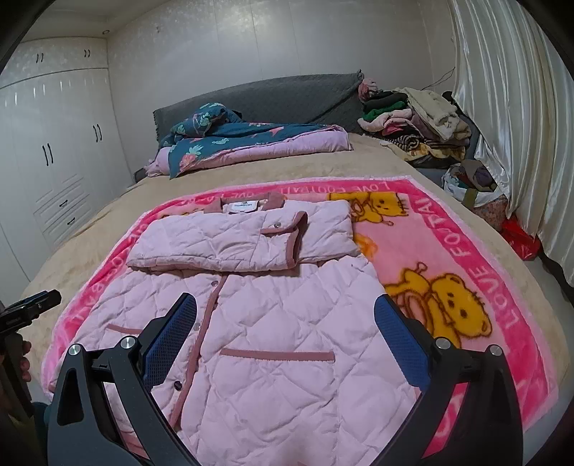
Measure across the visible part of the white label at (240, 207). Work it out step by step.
Real span: about 8.3 cm
Edge pixels: (229, 208), (257, 206)
Span in pixels = sqrt((257 - 229)^2 + (208 - 206)^2) = 28 px
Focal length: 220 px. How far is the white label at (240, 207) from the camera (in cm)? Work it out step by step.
Depth = focal length * real span / span in pixels = 220 * 8.3 / 28 = 65.2 cm
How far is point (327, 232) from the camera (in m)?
0.42
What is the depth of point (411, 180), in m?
0.71
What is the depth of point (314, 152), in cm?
125.1
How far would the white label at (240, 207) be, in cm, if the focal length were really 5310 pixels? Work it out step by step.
Depth = focal length * real span / span in pixels = 5310 * 8.3 / 28 = 1574.0 cm
